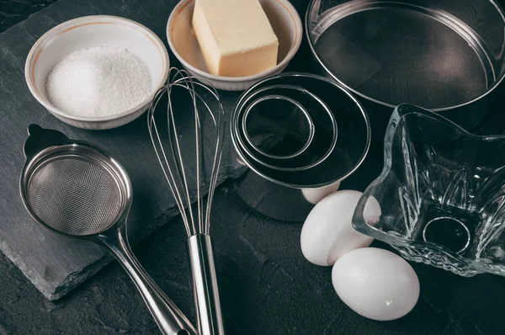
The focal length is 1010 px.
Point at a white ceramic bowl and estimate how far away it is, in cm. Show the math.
Location: (90, 39)
Edge pixels: (24, 69), (167, 54)
Span in the image = √((167 - 24)² + (69 - 54)²) = 144 px
Physical span ≈ 11.1 cm
Depth = focal length · physical span / span in the image = 1010 · 11.1 / 144 = 77.9 cm
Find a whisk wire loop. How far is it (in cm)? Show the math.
Location: (176, 146)
Edge pixels: (183, 71), (196, 234)
Span in the image = √((196 - 183)² + (234 - 71)²) = 164 px
Physical span ≈ 12.3 cm
Depth = focal length · physical span / span in the image = 1010 · 12.3 / 164 = 75.8 cm
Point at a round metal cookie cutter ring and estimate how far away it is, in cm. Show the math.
Location: (274, 167)
Edge pixels: (232, 121), (337, 135)
Span in the image = √((337 - 232)² + (135 - 121)²) = 106 px
Physical span ≈ 7.6 cm
Depth = focal length · physical span / span in the image = 1010 · 7.6 / 106 = 72.4 cm
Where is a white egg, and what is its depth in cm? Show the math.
Location: (375, 284)
Edge pixels: (333, 266), (417, 300)
Span in the image = √((417 - 333)² + (300 - 266)²) = 91 px
Physical span ≈ 6.1 cm
Depth = focal length · physical span / span in the image = 1010 · 6.1 / 91 = 67.7 cm
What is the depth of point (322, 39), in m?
0.825
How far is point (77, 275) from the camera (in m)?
0.701
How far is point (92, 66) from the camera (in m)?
0.758
